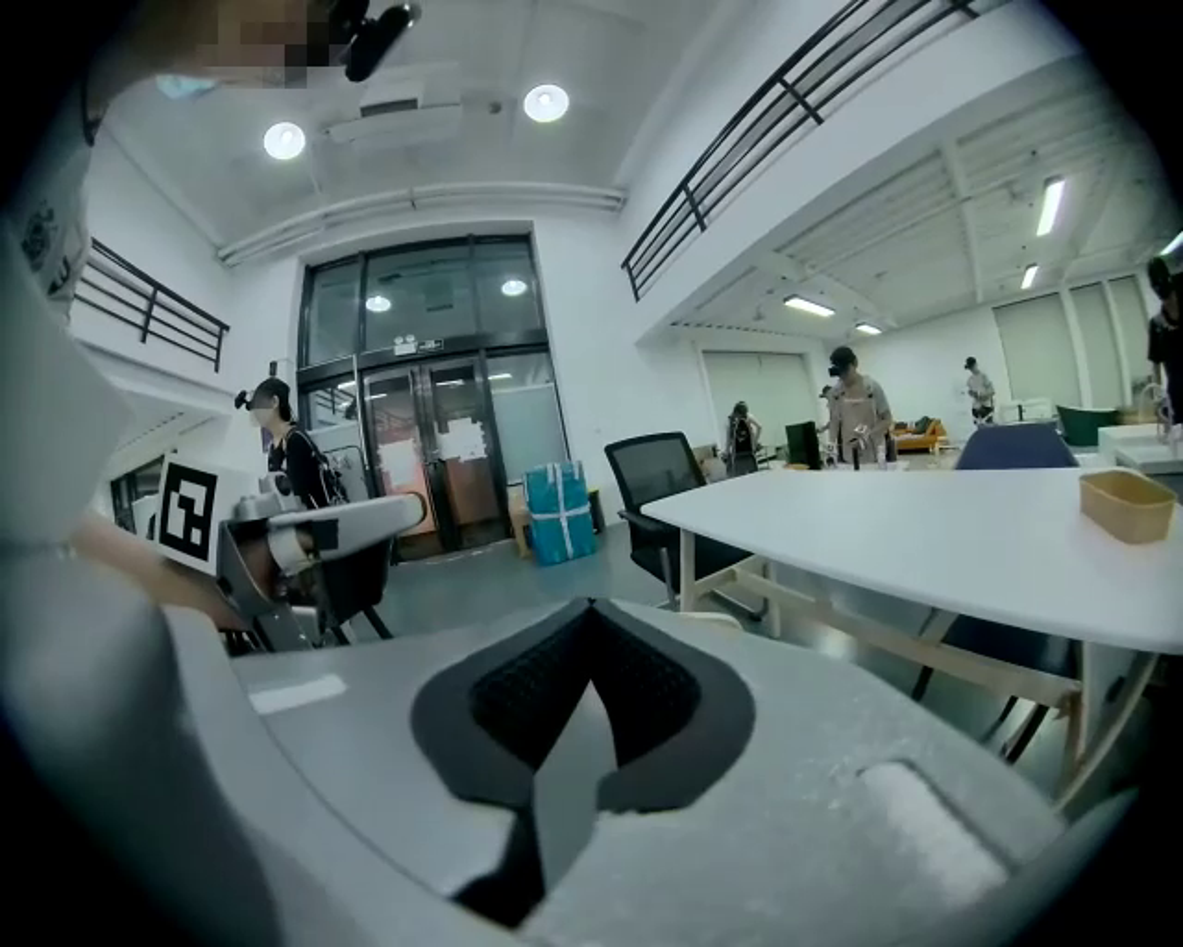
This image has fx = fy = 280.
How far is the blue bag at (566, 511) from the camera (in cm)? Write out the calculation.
Real span ≈ 52.8 cm
Edge pixels: (529, 517), (588, 508)
Span in pixels = sqrt((588 - 529)^2 + (517 - 508)^2) = 60 px
Distance from the camera = focal length * real span / span in pixels = 280 * 52.8 / 60 = 246.4 cm
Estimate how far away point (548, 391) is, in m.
3.707
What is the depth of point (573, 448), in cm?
347.2
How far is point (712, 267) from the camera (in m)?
2.128
